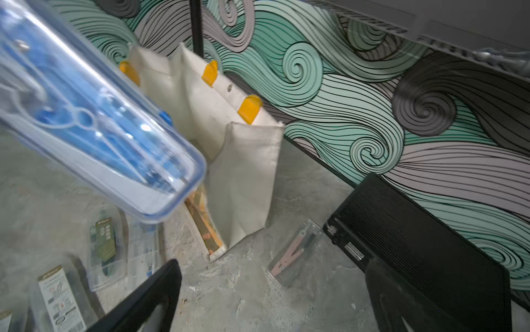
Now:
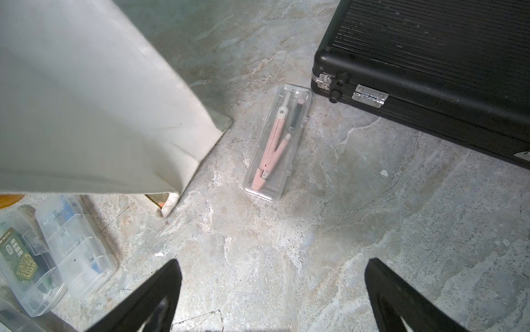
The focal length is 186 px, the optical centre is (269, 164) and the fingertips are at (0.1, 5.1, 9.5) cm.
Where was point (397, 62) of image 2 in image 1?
[371, 241]
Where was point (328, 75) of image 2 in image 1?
[335, 228]
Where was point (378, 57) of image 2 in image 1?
[363, 233]
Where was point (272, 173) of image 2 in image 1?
[286, 269]
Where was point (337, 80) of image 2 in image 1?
[339, 233]
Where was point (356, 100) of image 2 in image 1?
[346, 249]
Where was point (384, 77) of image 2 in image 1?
[364, 245]
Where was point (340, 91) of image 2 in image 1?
[339, 240]
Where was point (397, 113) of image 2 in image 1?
[367, 269]
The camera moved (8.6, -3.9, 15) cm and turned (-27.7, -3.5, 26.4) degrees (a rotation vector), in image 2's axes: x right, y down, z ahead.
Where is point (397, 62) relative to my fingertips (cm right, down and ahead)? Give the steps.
Same point in image 1: (371, 241)
Lens distortion: small, but non-square pixels can throw off triangulation
Depth by eye ≈ 18.8 cm
Right of the camera ≈ 12.9 cm
Down from the camera ≈ -9.6 cm
Offset = (right, down, depth) − fingertips = (12.9, -9.6, 18.8) − (0.1, 5.1, 9.5) = (12.8, -14.7, 9.3) cm
Would the fingertips close on that exact spot? no
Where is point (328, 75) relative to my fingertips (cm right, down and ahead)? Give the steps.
Same point in image 1: (335, 228)
Lens distortion: small, but non-square pixels can throw off triangulation
Depth by eye ≈ 21.0 cm
Right of the camera ≈ 6.6 cm
Down from the camera ≈ -9.3 cm
Offset = (right, down, depth) − fingertips = (6.6, -9.3, 21.0) − (0.1, 5.1, 9.5) = (6.5, -14.4, 11.5) cm
Would the fingertips close on that exact spot? no
